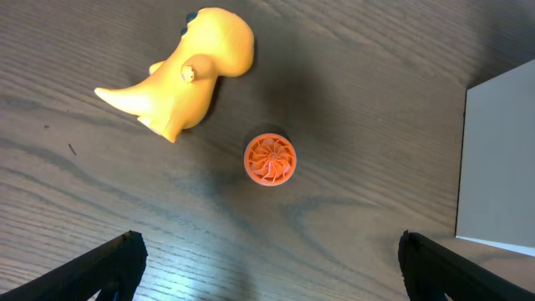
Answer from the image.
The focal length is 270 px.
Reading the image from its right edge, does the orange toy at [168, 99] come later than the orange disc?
Yes.
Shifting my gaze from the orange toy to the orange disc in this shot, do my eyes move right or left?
Right.
